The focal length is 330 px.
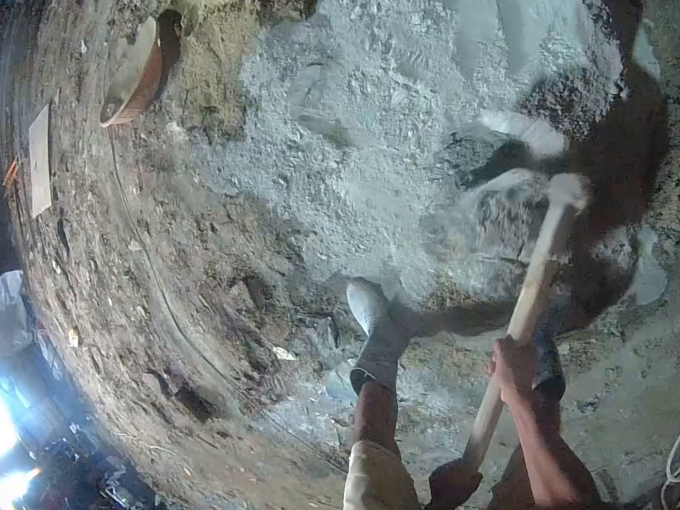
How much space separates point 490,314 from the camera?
86.8 cm

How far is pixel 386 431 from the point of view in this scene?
24.66 inches

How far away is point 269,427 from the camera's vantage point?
50.15 inches

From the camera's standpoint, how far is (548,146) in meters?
0.55

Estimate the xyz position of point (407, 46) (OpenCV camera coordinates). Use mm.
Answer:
(120, -431, 576)

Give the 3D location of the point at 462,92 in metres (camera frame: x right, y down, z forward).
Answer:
(0.225, -0.317, 0.553)

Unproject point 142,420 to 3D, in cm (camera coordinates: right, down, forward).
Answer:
(-136.9, 107.1, 170.2)

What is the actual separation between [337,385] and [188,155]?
93.0 centimetres

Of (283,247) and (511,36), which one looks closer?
(511,36)

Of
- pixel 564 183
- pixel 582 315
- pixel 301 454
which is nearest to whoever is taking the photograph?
pixel 564 183

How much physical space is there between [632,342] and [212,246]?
1.41 metres

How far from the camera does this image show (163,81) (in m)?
0.95

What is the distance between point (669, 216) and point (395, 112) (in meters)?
0.80

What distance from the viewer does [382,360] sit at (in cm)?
78.3

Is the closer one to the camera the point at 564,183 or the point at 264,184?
the point at 564,183

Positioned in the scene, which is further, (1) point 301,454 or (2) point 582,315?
(1) point 301,454

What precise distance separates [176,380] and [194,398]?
0.399 feet

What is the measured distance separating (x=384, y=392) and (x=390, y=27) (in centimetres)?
80.2

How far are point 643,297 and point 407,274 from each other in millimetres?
726

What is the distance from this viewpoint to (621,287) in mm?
679

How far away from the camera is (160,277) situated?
1.21m

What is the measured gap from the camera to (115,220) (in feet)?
4.09

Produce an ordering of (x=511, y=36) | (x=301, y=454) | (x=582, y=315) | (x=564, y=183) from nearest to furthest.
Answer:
(x=564, y=183), (x=511, y=36), (x=582, y=315), (x=301, y=454)
